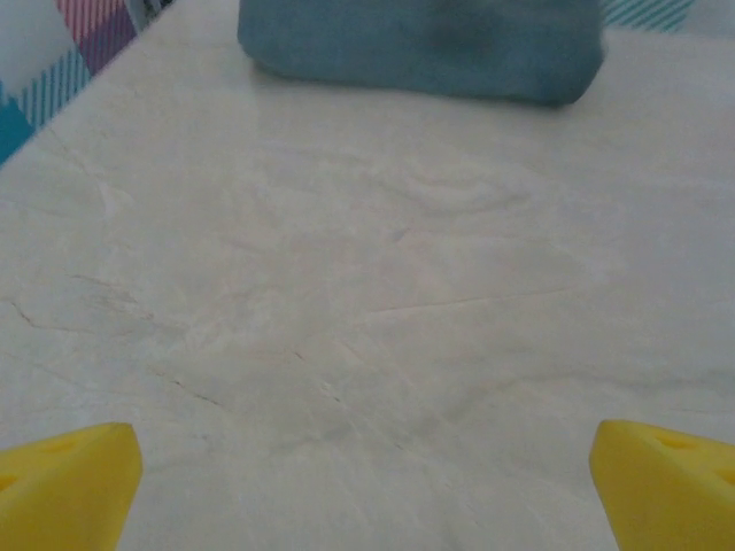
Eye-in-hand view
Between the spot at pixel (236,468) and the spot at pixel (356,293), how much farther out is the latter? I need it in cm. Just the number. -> 5.0
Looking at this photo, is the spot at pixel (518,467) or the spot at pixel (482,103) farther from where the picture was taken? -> spot at pixel (482,103)
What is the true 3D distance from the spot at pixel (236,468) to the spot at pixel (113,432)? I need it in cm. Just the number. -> 10.1
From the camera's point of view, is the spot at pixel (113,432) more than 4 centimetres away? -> Yes
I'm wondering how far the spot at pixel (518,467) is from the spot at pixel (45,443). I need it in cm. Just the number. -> 15.9
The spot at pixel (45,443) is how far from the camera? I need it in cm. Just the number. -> 8.1
